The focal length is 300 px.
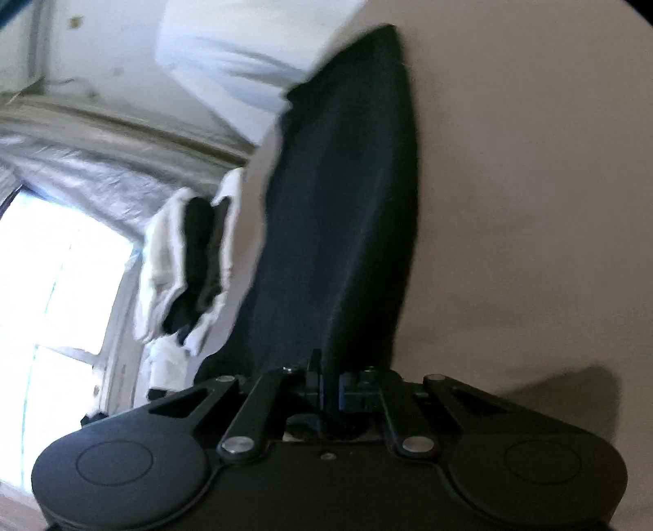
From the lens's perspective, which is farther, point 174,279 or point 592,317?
point 174,279

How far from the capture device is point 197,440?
0.057 m

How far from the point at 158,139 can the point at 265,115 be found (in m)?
0.640

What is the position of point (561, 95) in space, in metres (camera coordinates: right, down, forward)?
(0.114, -0.093, 0.096)

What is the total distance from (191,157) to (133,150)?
0.300 m

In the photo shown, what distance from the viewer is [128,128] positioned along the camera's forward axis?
3.687 ft

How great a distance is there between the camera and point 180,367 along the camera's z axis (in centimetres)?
80.7

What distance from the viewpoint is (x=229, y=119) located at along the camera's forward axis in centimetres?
102.0

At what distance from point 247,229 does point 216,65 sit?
2.374 feet

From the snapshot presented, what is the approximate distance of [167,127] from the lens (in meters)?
1.231

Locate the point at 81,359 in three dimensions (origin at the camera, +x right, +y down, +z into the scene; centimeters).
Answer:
(-105.4, 32.2, 92.6)

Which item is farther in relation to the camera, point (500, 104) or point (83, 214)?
point (83, 214)

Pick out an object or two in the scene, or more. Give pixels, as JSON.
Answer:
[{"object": "long dark strip", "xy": [347, 204]}, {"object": "bright window", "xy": [61, 286]}]

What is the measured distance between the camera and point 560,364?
0.087m

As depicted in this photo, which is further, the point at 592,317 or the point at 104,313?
the point at 104,313

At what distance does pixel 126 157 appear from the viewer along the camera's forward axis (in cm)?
109.5

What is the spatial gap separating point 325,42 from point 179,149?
2.994 feet

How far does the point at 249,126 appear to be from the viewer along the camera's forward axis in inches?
40.85
